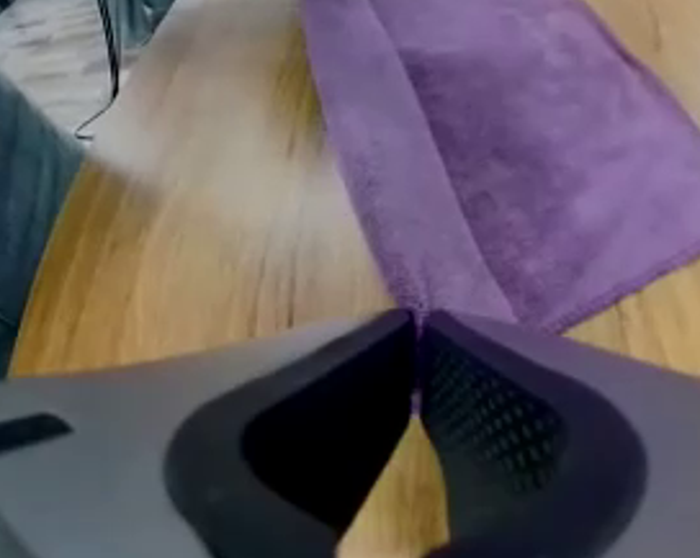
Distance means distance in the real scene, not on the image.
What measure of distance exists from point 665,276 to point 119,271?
23.9cm

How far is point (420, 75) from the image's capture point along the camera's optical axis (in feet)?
0.599

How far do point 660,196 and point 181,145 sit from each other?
0.242m

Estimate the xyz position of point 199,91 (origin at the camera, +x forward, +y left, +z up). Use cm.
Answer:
(20.9, 9.4, 10.4)

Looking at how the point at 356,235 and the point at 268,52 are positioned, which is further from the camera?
the point at 268,52

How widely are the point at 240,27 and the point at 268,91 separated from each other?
7.4 centimetres

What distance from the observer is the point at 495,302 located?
147 mm

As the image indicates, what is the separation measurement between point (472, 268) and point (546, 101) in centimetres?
10.0

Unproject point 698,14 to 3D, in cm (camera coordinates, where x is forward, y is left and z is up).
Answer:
(16.1, -25.3, 16.9)

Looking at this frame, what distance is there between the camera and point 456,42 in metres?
0.186

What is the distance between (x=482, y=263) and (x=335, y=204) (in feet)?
0.224

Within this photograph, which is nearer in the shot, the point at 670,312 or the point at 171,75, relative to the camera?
the point at 670,312

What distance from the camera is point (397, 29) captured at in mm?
197

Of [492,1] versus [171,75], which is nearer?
[492,1]

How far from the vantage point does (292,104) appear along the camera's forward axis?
19.4cm

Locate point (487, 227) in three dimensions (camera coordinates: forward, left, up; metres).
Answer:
(0.154, -0.056, 0.019)

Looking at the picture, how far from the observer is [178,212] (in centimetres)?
18.5

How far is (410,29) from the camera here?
19.5cm

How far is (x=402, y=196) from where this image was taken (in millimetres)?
150

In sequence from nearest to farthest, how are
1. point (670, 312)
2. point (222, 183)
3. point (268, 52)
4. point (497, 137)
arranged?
1. point (670, 312)
2. point (497, 137)
3. point (222, 183)
4. point (268, 52)

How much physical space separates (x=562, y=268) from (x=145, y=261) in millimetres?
181

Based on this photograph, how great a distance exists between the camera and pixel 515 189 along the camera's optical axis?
0.156 meters

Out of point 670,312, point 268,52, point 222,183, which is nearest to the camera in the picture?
point 670,312
